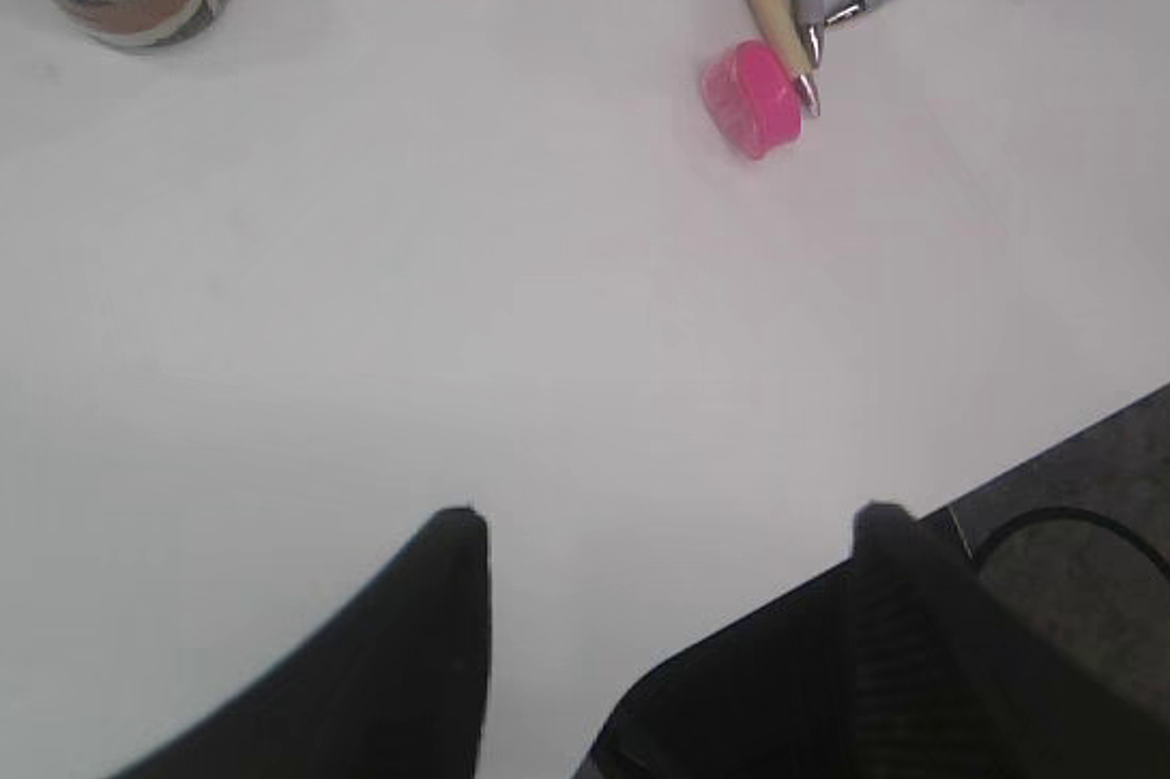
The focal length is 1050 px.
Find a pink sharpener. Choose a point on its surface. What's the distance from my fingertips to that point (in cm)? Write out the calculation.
Where the fingertips would meet: pixel (673, 581), depth ≈ 12.0 cm
Pink sharpener: pixel (748, 91), depth ≈ 36.0 cm
Ahead = object depth - fingertip depth = 36.0 - 12.0 = 24.0 cm
Right of the fingertips ≈ 3.0 cm
Down from the fingertips ≈ -10.4 cm
Distance = sqrt(ahead^2 + right^2 + down^2) = sqrt(24.0^2 + 3.0^2 + (-10.4)^2) = 26.3 cm
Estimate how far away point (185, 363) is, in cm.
33.9
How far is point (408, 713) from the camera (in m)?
0.086
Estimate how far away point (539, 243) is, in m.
0.371
